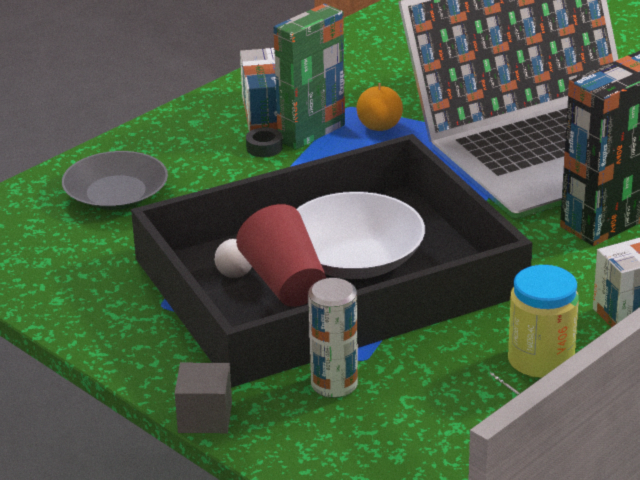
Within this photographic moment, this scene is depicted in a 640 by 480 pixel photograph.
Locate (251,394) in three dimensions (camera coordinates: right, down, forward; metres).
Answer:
(-0.078, 0.176, 2.019)

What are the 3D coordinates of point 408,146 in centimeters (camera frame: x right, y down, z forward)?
(11.7, -12.4, 235.2)

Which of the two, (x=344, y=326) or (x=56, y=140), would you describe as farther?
(x=56, y=140)

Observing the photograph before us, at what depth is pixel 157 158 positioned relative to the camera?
2.468 meters

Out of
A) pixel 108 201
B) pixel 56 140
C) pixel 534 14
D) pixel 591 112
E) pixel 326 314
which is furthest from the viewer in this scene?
pixel 56 140

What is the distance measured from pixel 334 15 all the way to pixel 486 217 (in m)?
0.404

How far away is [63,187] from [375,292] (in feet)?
1.718

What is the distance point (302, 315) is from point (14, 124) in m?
2.003

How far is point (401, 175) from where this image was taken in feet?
7.778

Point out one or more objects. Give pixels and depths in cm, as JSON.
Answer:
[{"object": "cube", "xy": [203, 397], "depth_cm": 193.6}, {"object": "cup", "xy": [281, 252], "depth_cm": 208.5}]

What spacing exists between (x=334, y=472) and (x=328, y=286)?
20.6 centimetres

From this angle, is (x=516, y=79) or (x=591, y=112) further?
(x=516, y=79)

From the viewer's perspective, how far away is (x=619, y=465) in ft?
5.820

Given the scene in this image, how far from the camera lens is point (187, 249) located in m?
2.267

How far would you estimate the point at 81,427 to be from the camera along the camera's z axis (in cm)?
300.4

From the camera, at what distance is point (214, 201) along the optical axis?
7.393 feet

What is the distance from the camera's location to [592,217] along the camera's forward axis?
2239mm

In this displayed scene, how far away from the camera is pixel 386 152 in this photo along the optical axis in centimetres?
234.0
